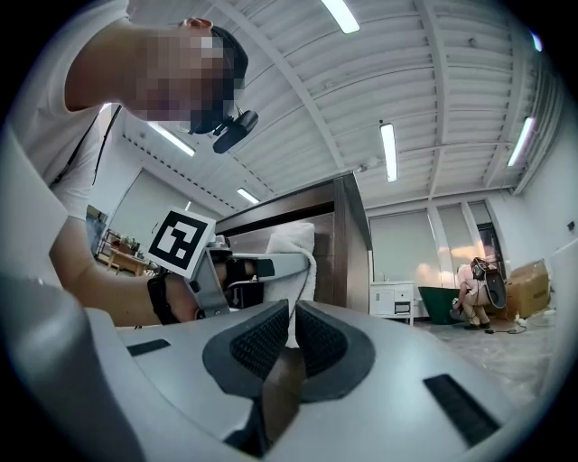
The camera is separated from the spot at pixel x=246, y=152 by 2.45 m.
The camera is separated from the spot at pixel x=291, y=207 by 0.29 m.
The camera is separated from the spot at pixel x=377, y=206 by 3.14 m.
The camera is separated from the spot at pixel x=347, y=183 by 0.26 m.
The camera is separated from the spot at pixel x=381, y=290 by 2.12 m.
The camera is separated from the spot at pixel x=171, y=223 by 0.12 m.
